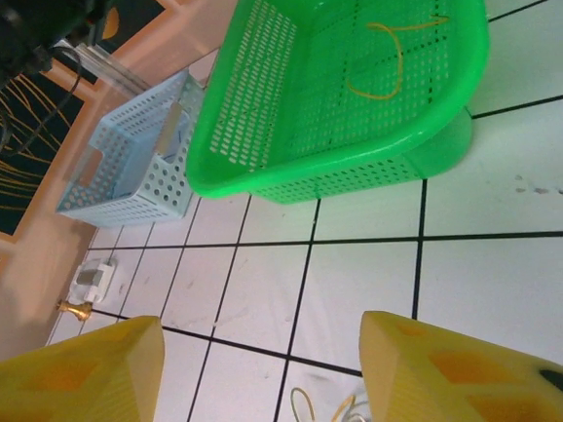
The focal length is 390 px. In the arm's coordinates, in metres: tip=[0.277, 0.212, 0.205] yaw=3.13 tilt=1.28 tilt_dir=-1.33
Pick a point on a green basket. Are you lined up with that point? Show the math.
Green basket: at (284, 134)
Spot straight below the gripper: below the picture
Gap right in the picture ≈ -0.101 m
Gap up in the picture ≈ 0.304 m
Picture right, in the arm's axes = (cos(yaw), sin(yaw)) = (cos(3.13), sin(3.13)) = (-1.000, 0.012)
Picture up, in the arm's axes = (-sin(yaw), cos(yaw)) = (-0.012, -1.000)
Move = gap right × picture right + gap up × picture up = -0.101 × (-1.000, 0.012) + 0.304 × (-0.012, -1.000) = (0.097, -0.305) m
Goal = tip + move = (0.277, 0.212) + (0.097, -0.305) = (0.374, -0.093) m
Length of the move = √(0.097² + (-0.305)²) = 0.320 m
Lined up (within 0.02 m)? 0.320 ≥ 0.02, so no
